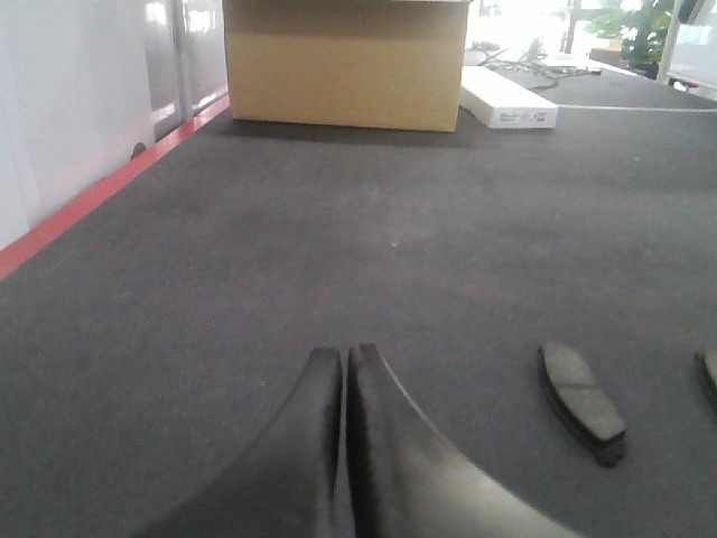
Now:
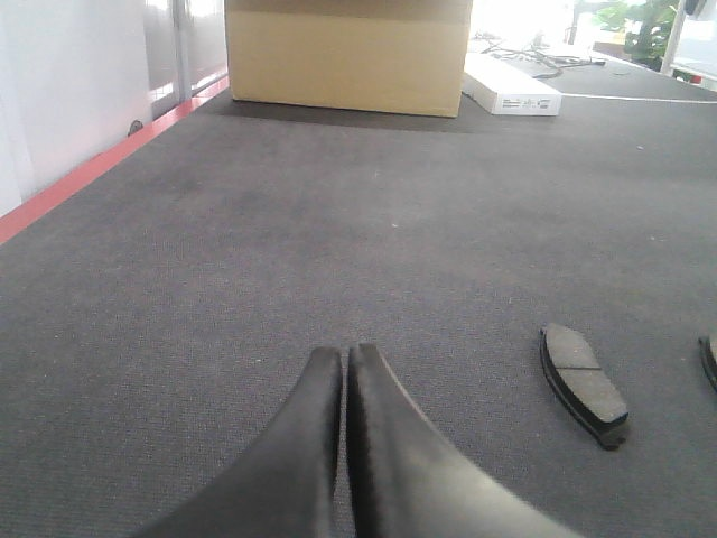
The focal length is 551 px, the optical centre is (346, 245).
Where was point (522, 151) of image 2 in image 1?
[520, 166]
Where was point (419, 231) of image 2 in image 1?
[419, 249]
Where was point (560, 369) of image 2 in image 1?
[559, 387]
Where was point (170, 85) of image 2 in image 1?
[172, 106]
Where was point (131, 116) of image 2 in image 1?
[134, 137]
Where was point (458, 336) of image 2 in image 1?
[458, 355]
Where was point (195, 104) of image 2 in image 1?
[197, 125]
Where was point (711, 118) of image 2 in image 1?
[708, 127]
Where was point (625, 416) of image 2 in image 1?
[623, 433]
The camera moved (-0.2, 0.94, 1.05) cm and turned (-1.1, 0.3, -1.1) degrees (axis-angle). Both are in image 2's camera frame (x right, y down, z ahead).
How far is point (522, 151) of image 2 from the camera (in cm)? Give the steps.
Match in image 1: (520, 166)
Lens distortion: small
Without the rotation = (520, 166) rotated by (1.1, -0.3, 1.1) degrees = (519, 159)
Disparity in y = 159 − 151 = 8 px, too small to triangulate
Estimated depth ≈ 89.3 cm
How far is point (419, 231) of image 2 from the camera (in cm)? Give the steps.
Match in image 1: (419, 249)
Lens distortion: small
Without the rotation = (419, 249) rotated by (1.1, -0.3, 1.1) degrees = (416, 240)
Disparity in y = 240 − 231 = 9 px, too small to triangulate
Estimated depth ≈ 59.2 cm
